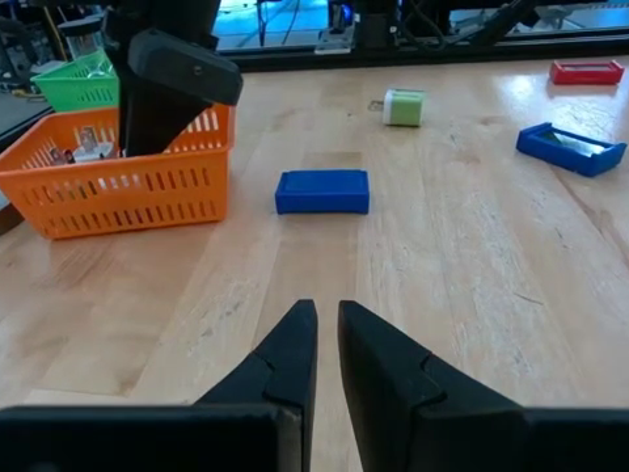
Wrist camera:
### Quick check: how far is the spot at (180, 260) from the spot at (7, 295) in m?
0.099 meters.

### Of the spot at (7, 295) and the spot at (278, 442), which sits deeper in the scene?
The spot at (7, 295).

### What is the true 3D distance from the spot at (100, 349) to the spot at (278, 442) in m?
0.191 meters.

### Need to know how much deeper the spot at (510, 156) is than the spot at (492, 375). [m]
0.165 meters.

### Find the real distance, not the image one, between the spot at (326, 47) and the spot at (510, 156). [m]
0.359 meters.

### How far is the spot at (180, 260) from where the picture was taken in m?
0.251 meters.

